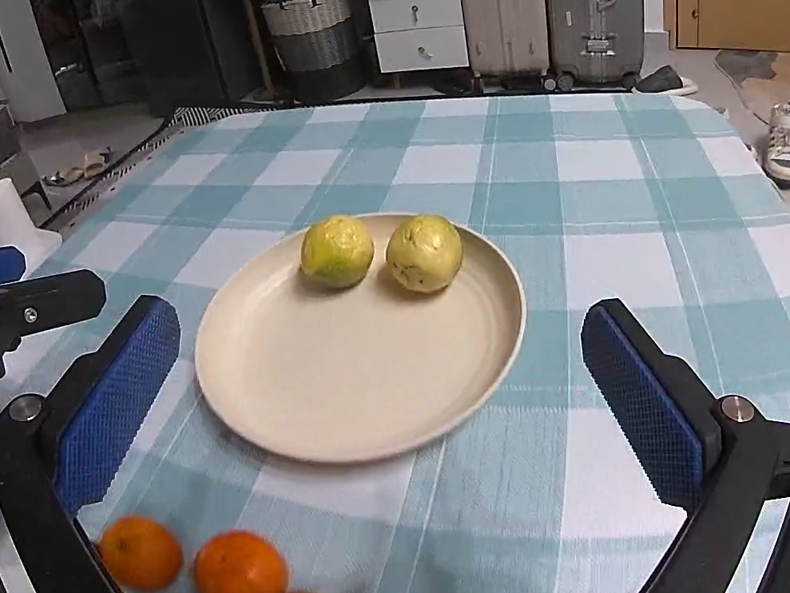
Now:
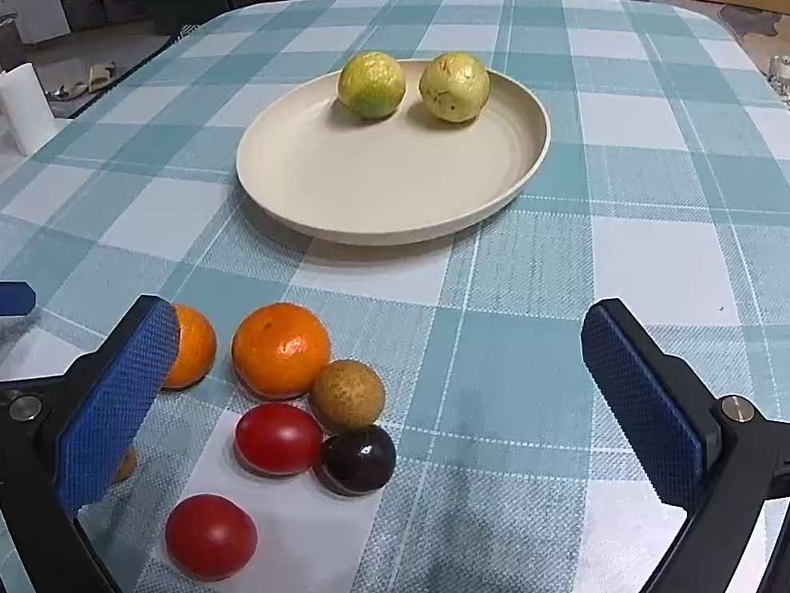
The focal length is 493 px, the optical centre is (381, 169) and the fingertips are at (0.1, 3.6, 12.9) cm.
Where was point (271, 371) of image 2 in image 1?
out of view
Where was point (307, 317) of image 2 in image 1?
[264, 546]
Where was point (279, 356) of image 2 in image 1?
[236, 585]
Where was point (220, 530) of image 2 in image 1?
out of view
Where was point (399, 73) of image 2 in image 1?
[365, 239]
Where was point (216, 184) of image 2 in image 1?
[181, 362]
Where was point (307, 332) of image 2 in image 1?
[263, 563]
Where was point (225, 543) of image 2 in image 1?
out of view
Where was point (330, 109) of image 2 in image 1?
[293, 278]
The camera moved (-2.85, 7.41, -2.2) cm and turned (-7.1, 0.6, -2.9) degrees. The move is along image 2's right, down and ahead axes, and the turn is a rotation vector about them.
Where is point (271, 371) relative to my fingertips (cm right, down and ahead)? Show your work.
Same point in image 1: out of view, so can't triangulate
Estimated depth ≈ 17.3 cm
Right of the camera ≈ -4.2 cm
Down from the camera ≈ 7.7 cm
Offset = (right, down, depth) - fingertips = (-4.2, 7.7, 17.3) - (0.1, 3.6, 12.9) = (-4.3, 4.1, 4.4) cm
Would closing now pinch that exact spot? no
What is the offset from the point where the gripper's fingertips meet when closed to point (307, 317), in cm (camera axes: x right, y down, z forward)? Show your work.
Same point in image 1: (264, 546)
Lens distortion: too large to triangulate
Estimated depth ≈ 19.2 cm
Right of the camera ≈ -3.0 cm
Down from the camera ≈ 6.0 cm
Offset = (right, down, depth) - fingertips = (-3.0, 6.0, 19.2) - (0.1, 3.6, 12.9) = (-3.1, 2.4, 6.3) cm
Would closing now pinch that exact spot? no
